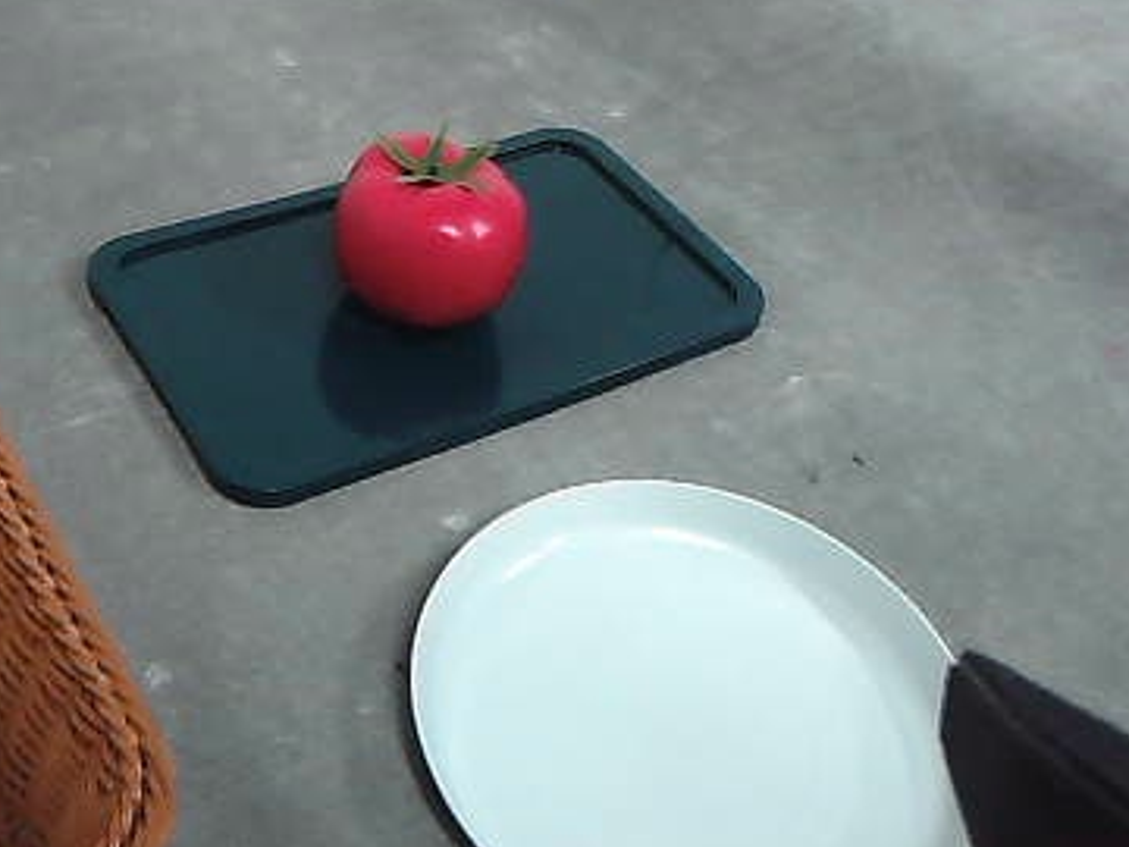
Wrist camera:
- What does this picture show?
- It shows a red tomato on a dark tray, with a pale round dish nearby on a grey surface.
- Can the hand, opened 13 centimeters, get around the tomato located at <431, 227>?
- yep
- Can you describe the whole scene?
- A red tomato with a green stem sits on a dark, rectangular tray with rounded corners. In front of it is a round, pale, shallow pan-like dish, with a black object at its right edge. A brown, textured object shows at the left, and everything is on a grey surface.
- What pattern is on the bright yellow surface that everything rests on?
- The surface is grey, not yellow.
